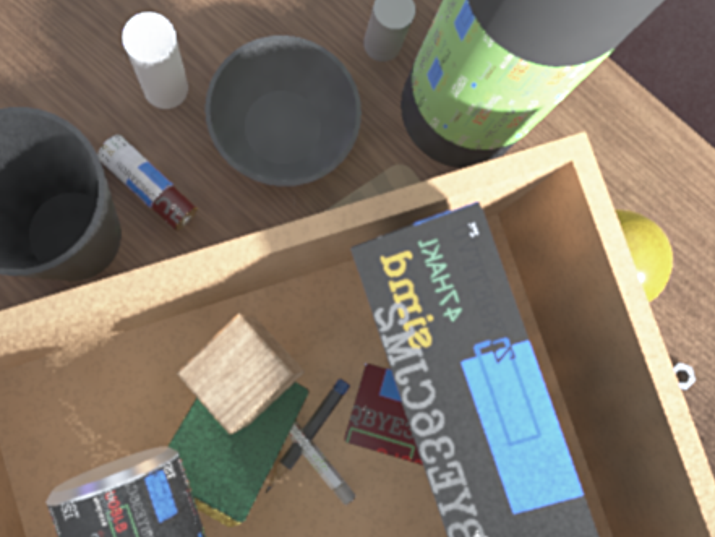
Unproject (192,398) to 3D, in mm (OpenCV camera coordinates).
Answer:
(-107, 84, 440)

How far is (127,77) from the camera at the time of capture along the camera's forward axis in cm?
47.4

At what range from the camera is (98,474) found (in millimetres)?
327

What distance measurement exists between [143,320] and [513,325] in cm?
23.4

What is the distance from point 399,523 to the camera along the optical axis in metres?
0.444

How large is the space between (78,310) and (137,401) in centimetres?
12.6

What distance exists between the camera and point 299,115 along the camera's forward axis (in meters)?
0.481

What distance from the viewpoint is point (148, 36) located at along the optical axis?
0.408 metres

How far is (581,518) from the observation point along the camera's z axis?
28.3 centimetres

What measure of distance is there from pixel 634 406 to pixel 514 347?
0.436 feet

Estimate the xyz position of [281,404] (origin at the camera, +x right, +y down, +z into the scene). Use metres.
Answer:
(-0.045, 0.081, 0.409)

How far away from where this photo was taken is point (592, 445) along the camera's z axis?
45.0cm

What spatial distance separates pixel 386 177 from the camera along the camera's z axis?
1.590 feet

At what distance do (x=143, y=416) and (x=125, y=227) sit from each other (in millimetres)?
125

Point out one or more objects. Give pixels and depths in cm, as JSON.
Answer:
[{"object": "block", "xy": [240, 372], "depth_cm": 35.5}, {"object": "cylinder", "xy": [156, 59], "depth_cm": 40.6}]
